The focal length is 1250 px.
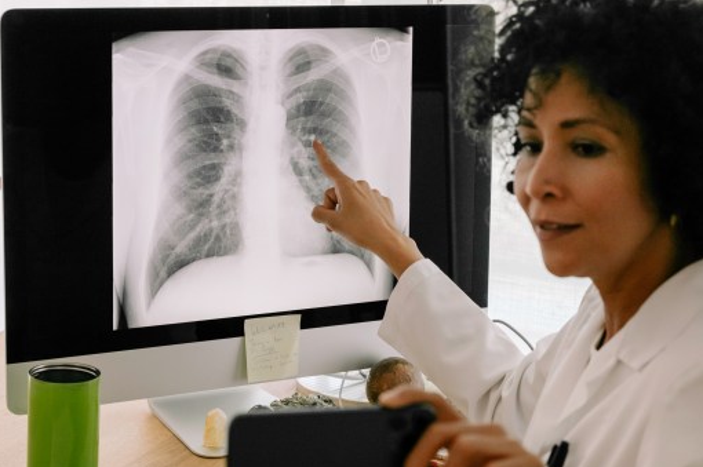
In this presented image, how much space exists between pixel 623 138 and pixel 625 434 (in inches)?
10.1

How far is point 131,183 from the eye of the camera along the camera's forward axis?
4.63ft

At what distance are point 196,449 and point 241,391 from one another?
0.57ft

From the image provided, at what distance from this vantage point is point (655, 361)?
1.06 metres

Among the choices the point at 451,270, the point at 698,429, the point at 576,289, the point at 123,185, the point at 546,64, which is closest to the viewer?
the point at 698,429

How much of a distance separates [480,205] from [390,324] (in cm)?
26

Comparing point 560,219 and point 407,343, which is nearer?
point 560,219

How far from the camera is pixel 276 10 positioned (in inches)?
58.2

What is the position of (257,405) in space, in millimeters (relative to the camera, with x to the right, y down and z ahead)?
(-120, 220, 1589)

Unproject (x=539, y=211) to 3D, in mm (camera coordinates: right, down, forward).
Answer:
(168, -20, 1119)

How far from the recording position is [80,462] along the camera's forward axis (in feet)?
4.29

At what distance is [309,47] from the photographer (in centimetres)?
151

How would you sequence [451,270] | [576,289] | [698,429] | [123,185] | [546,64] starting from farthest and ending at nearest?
[576,289], [451,270], [123,185], [546,64], [698,429]

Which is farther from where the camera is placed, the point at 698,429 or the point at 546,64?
the point at 546,64

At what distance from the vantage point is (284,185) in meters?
1.52

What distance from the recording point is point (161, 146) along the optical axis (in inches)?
56.1

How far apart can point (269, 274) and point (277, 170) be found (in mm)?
129

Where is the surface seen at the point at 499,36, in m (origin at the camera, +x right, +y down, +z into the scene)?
(0.15, -0.20, 1.28)

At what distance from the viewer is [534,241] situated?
81.3 inches

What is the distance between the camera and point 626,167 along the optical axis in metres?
1.09

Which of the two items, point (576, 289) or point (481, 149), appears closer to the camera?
point (481, 149)

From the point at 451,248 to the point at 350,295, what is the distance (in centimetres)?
16

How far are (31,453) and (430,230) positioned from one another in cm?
60
